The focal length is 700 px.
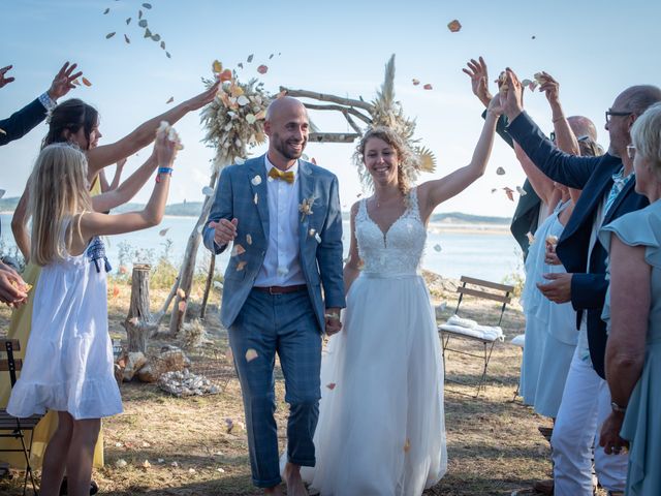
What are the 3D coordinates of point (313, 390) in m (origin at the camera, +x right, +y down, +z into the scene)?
(-0.11, 0.88, 4.33)

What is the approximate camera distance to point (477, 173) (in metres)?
4.59

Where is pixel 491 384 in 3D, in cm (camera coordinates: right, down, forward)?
(191, 163, 834)

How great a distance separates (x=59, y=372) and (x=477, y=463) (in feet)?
10.7

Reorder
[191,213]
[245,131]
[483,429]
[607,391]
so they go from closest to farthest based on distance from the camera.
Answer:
[607,391] < [483,429] < [245,131] < [191,213]

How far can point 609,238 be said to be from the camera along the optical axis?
8.39ft

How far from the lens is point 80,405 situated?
3.63 m

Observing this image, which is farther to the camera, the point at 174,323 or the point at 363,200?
the point at 174,323

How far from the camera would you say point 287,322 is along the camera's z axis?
4328 millimetres

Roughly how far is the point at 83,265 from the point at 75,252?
9cm

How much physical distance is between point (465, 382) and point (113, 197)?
560cm

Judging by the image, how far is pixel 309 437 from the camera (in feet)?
14.4

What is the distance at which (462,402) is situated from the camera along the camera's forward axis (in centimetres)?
742

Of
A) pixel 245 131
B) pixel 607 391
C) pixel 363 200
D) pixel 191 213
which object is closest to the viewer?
pixel 607 391

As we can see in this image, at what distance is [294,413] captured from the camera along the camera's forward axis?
434 centimetres

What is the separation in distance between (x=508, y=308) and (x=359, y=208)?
10.4m

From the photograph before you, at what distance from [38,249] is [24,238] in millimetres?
1026

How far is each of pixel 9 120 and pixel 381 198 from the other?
8.43 feet

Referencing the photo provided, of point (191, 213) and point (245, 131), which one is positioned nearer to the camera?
point (245, 131)

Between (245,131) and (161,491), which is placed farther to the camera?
(245,131)

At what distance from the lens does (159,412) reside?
6.52 metres

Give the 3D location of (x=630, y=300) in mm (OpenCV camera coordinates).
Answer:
(1041, 181, 2430)

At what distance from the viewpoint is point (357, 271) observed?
16.9 feet
